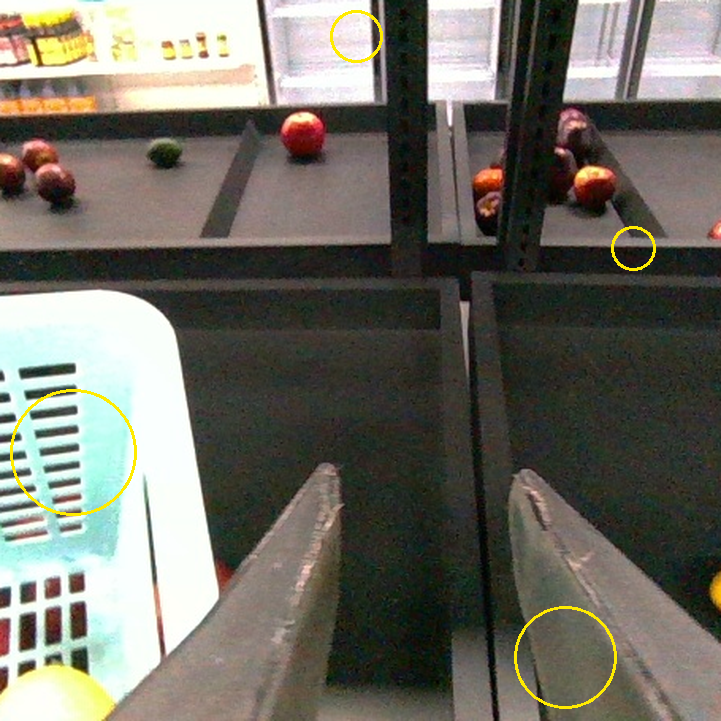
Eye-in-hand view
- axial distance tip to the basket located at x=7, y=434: 20.7 cm
